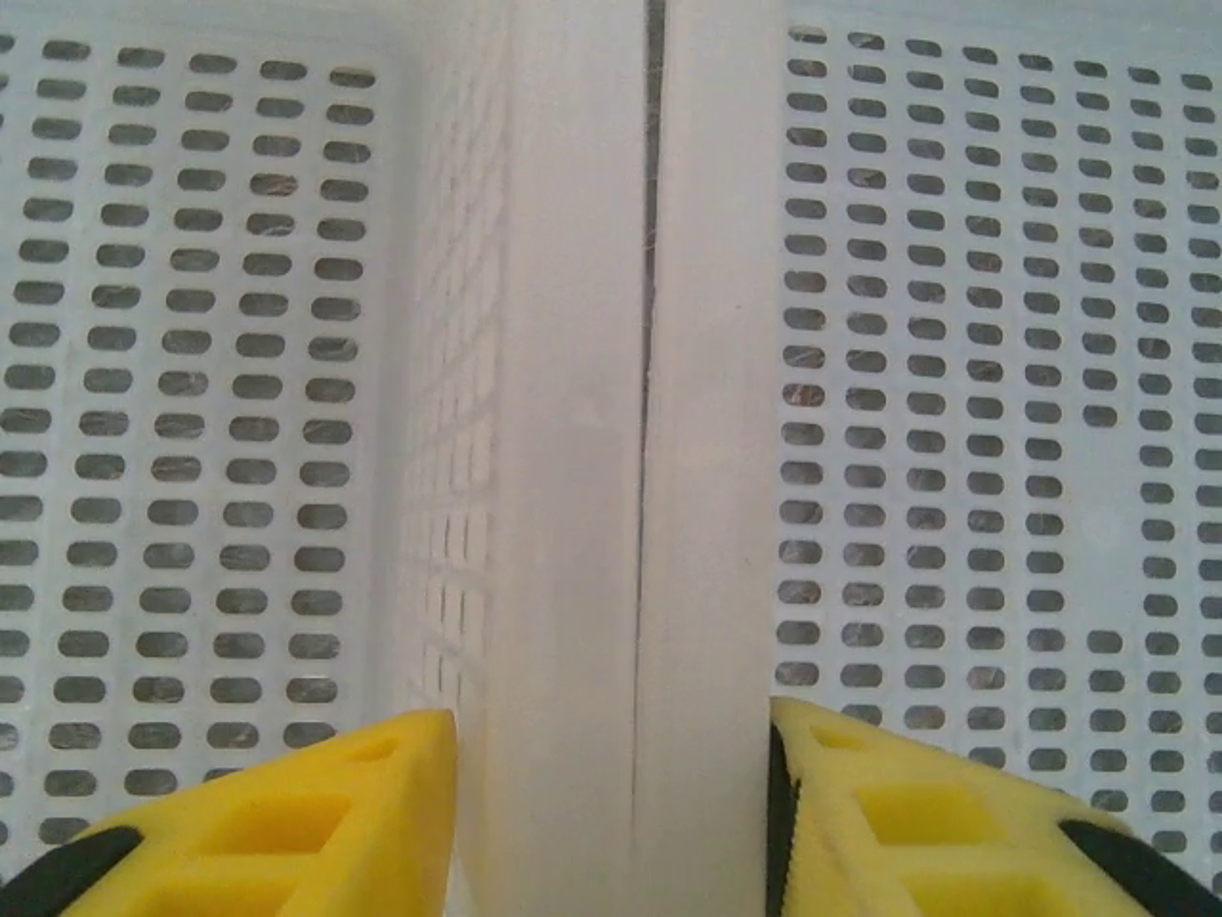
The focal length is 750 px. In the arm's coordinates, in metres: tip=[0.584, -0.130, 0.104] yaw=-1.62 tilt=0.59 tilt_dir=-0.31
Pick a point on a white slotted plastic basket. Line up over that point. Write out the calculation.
White slotted plastic basket: pixel (319, 348)
Spot straight below the gripper: (611, 738)
Error right in the image ≈ -0.052 m
Error up in the image ≈ 0.069 m
Image right, in the arm's axes = (cos(yaw), sin(yaw)) = (cos(-1.62), sin(-1.62)) = (-0.049, -0.999)
Image up, in the arm's axes = (-sin(yaw), cos(yaw)) = (0.999, -0.049)
Move = error right × image right + error up × image up = -0.052 × (-0.049, -0.999) + 0.069 × (0.999, -0.049) = (0.071, 0.049) m
Goal = tip + move = (0.584, -0.130) + (0.071, 0.049) = (0.655, -0.081) m
Length of the move = √(0.071² + 0.049²) = 0.086 m
Lined up before moving (within 0.02 m)? 0.086 ≥ 0.02, so no
